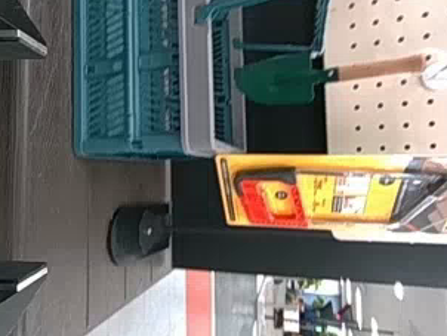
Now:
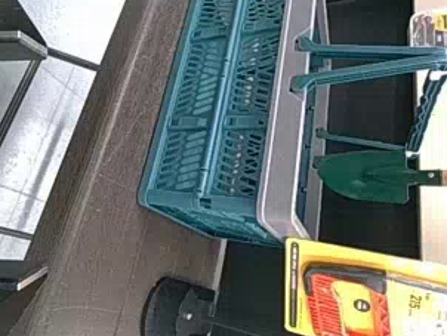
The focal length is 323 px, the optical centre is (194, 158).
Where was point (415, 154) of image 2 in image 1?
[319, 54]
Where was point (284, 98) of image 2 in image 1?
[190, 31]
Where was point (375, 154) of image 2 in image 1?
[285, 60]
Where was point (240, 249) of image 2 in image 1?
[183, 164]
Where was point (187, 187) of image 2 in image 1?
[118, 132]
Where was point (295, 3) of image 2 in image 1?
out of view
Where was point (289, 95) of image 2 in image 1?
[194, 28]
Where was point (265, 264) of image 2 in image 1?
[207, 171]
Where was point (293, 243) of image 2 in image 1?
[222, 159]
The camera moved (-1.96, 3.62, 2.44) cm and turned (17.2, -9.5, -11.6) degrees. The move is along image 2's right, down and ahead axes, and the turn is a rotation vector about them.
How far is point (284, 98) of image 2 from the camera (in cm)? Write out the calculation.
Same point in image 1: (190, 31)
Lens distortion: small
Corrected for the turn = (190, 31) rotated by (-17.2, 9.5, 11.6) degrees = (257, 139)
Shift in y = 139 - 98 = 41 px
Pixels from centre = 139 - 158 = -19 px
Depth = (focal length · move down - pixels from centre · move ahead) / shift = (323 · 3.62 - (-19) · 2.44) / 41 = (1169.26 - (-46.36)) / 41 = 1215.62 / 41 = 29.6 cm
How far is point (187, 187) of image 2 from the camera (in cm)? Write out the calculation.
Same point in image 1: (118, 132)
Lens distortion: small
Corrected for the turn = (118, 132) rotated by (-17.2, 9.5, 11.6) degrees = (169, 220)
Shift in y = 220 - 187 = 33 px
Pixels from centre = 220 - 158 = 62 px
Depth = (focal length · move down - pixels from centre · move ahead) / shift = (323 · 3.62 - 62 · 2.44) / 33 = (1169.26 - 151.28) / 33 = 1017.98 / 33 = 30.8 cm
